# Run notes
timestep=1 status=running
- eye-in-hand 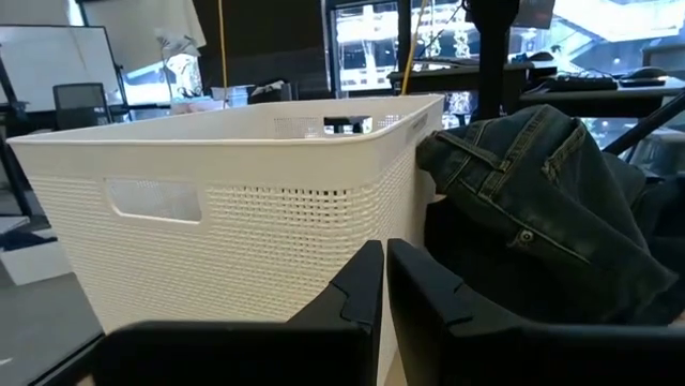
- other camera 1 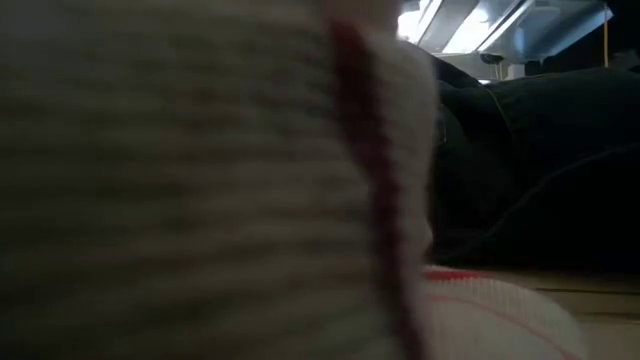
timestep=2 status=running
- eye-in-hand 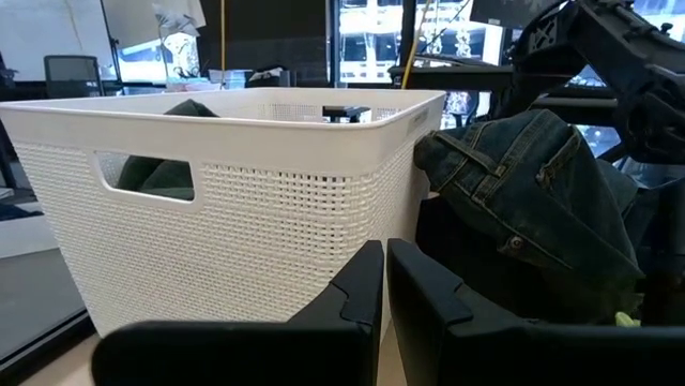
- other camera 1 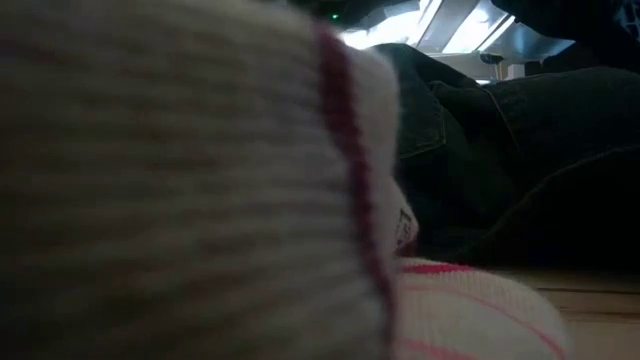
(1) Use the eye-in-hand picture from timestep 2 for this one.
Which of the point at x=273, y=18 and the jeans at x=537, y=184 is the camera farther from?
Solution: The point at x=273, y=18.
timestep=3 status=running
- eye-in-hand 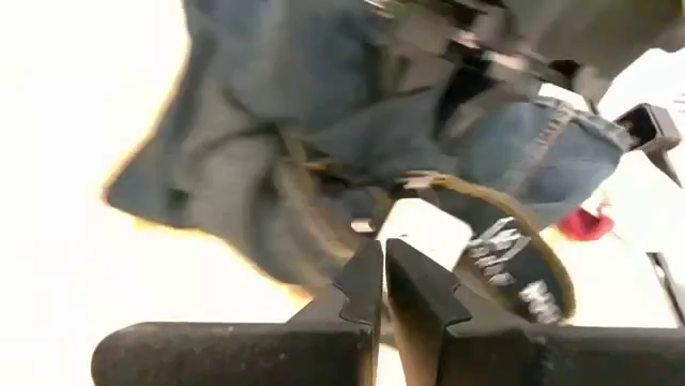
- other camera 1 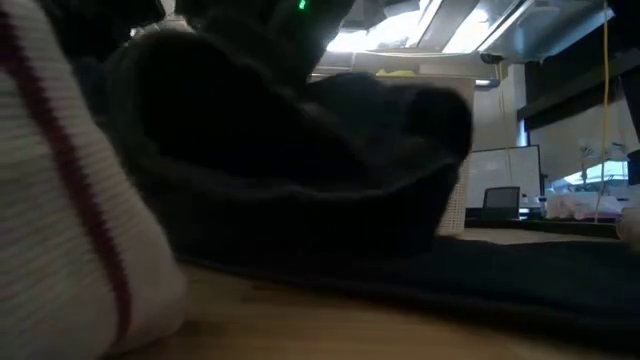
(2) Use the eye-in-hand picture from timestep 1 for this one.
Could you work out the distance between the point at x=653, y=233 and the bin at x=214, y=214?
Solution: About 20.3 inches apart.
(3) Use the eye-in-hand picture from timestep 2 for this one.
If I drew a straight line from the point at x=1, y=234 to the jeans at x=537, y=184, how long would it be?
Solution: They're about 114.5 inches apart.
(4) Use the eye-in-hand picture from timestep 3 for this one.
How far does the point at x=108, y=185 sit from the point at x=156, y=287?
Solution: Roughly 3.1 inches.
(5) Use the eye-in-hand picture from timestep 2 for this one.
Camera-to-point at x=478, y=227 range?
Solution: About 10.8 inches from the camera.
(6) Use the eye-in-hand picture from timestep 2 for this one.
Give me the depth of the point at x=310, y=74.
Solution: I'd estimate 134.4 inches.
